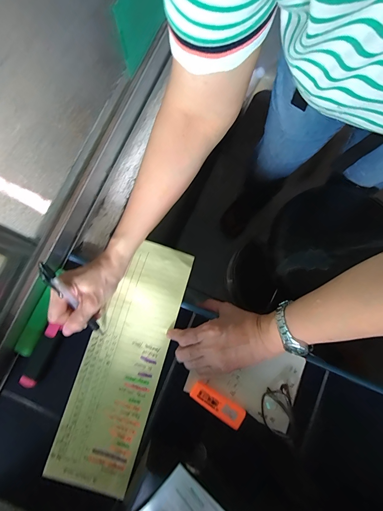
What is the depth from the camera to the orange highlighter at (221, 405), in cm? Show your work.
Edge pixels: (192, 386), (242, 422)
True span parallel to the image plane: about 8.0 cm
Span in the image = sqrt((242 - 192)^2 + (422 - 386)^2) = 62 px
Focal length: about 280 px
Depth = focal length * true span / span in the image = 280 * 8.0 / 62 = 36.1 cm
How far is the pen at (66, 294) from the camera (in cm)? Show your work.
Edge pixels: (38, 265), (104, 333)
True span parallel to the image plane: about 11.6 cm
Span in the image = sqrt((104 - 38)^2 + (333 - 265)^2) = 95 px
Depth = focal length * true span / span in the image = 280 * 11.6 / 95 = 34.2 cm
